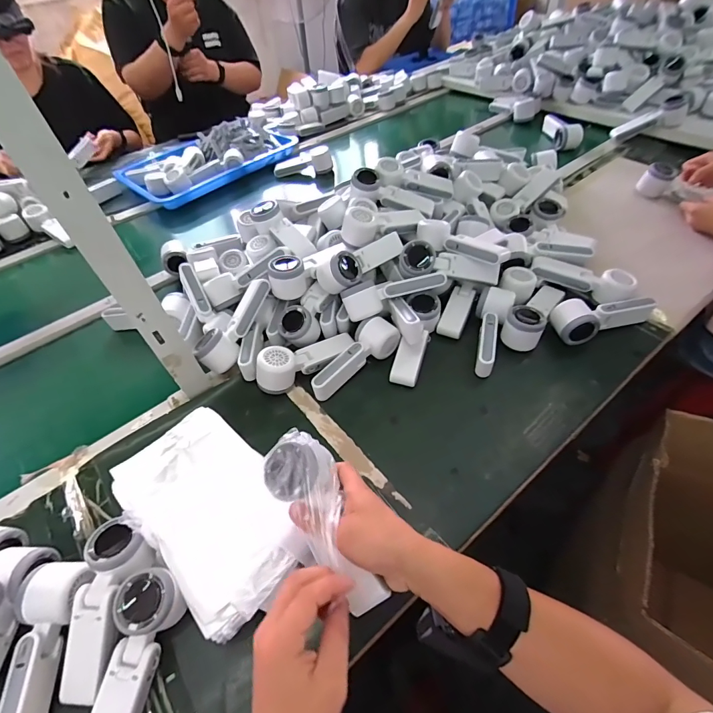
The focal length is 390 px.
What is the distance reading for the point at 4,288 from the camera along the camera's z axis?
74.17 inches

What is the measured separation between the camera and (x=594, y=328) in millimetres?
615

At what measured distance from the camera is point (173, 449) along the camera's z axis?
1.629ft

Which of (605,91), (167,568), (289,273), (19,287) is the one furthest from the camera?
(19,287)

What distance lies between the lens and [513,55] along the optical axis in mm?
1306

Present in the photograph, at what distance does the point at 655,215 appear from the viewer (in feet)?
2.84

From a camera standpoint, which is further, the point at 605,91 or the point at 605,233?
the point at 605,91

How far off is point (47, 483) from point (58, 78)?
1397mm

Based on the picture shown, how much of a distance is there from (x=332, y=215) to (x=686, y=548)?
114.0 centimetres

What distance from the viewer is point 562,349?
633 mm

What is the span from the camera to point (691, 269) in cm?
76.8

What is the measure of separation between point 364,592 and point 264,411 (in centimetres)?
30.9

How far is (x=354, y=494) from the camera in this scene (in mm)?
372

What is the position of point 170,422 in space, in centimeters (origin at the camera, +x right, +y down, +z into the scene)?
(-27.7, 9.8, 58.1)

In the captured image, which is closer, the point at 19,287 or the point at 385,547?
the point at 385,547

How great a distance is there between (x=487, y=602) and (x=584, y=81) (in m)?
1.37

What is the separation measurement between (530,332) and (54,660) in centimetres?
71.0

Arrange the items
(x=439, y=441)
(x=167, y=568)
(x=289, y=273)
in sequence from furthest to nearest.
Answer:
1. (x=289, y=273)
2. (x=439, y=441)
3. (x=167, y=568)

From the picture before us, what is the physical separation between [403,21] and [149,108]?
3.551 feet

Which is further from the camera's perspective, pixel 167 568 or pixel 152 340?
pixel 152 340

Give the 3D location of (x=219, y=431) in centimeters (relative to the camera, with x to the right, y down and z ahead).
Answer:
(-18.3, 9.9, 51.9)

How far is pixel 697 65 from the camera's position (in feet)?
3.38

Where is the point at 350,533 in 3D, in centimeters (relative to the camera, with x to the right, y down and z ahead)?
(-0.5, 15.4, 33.9)
